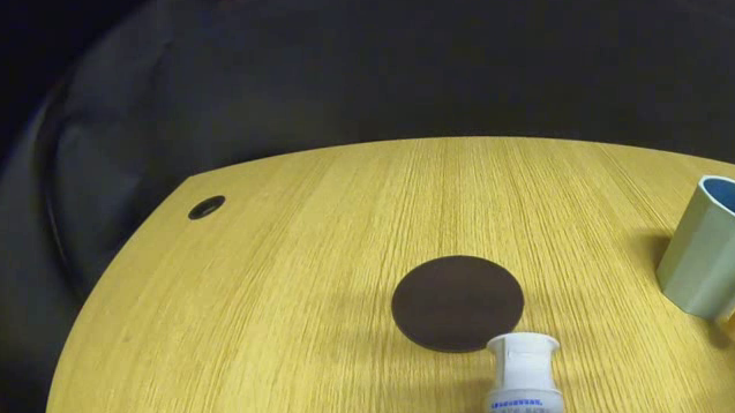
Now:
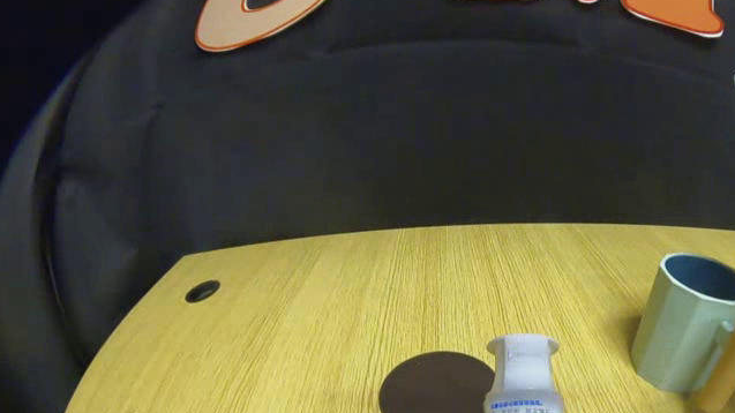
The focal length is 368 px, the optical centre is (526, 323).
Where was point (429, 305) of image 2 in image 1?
[447, 210]
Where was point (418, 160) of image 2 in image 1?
[441, 68]
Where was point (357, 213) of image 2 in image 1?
[372, 122]
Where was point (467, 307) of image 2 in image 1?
[488, 213]
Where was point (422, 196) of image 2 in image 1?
[444, 104]
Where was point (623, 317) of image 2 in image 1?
[650, 236]
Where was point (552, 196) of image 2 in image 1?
[581, 111]
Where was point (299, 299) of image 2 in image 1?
[308, 208]
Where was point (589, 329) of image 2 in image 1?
[615, 245]
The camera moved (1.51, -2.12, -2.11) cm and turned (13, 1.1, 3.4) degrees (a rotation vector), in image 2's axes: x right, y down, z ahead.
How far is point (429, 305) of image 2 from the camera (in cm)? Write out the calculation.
In image 1: (447, 210)
Lens distortion: too large to triangulate
Depth: about 44.6 cm
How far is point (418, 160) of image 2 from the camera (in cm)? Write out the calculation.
In image 1: (441, 68)
Lens distortion: too large to triangulate
Depth: about 47.1 cm
